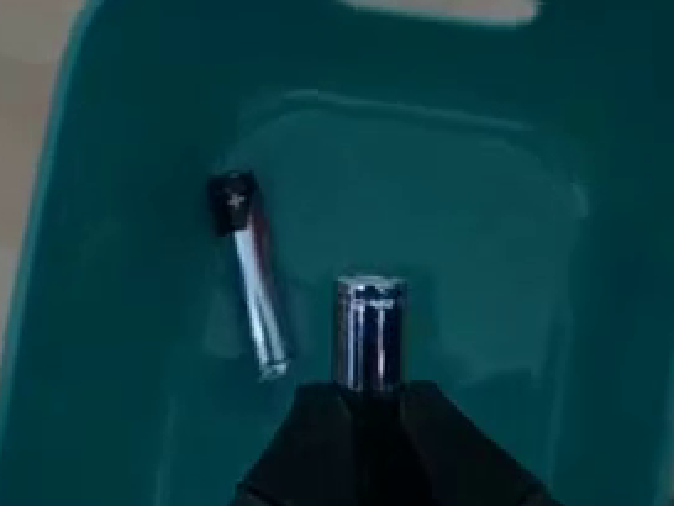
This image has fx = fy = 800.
Say whether the teal bin at (117, 198) sits closer to the lens than the silvery battery at (369, 331) does. Write 1 for yes and 0 for no.
Answer:
0
Say whether the spot at pixel (290, 99) sits closer to the lens than the spot at pixel (102, 104) does. Write 1 for yes and 0 for no.
Answer:
0
Say whether the spot at pixel (92, 188) sits closer to the lens than the spot at pixel (608, 213) does. Write 1 for yes and 0 for no.
Answer:
1
Say whether the spot at pixel (178, 55) sits closer to the lens than the spot at pixel (159, 485) does. Write 1 for yes and 0 for no.
Answer:
1
Estimate the distance that separates the teal bin at (117, 198) and the silvery battery at (369, 331). [cm] Round it.
Answer:
6
Camera distance of the spot at pixel (398, 23), in cm? Round it.
Answer:
14
